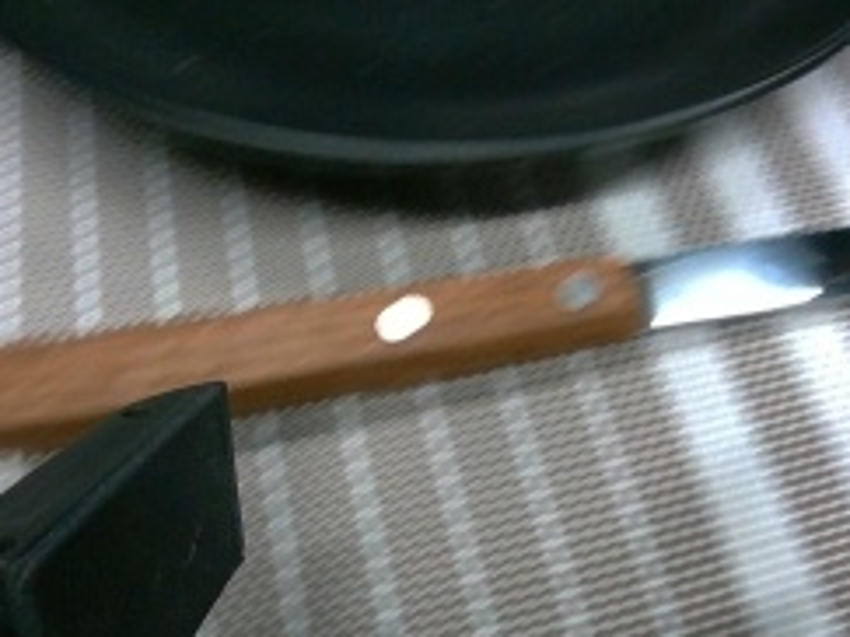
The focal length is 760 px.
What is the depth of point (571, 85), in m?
0.131
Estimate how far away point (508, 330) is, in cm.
11.7
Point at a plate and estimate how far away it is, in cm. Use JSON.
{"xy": [386, 68], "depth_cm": 13.8}
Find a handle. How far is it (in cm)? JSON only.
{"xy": [376, 341], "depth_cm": 11.4}
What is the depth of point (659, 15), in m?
0.148
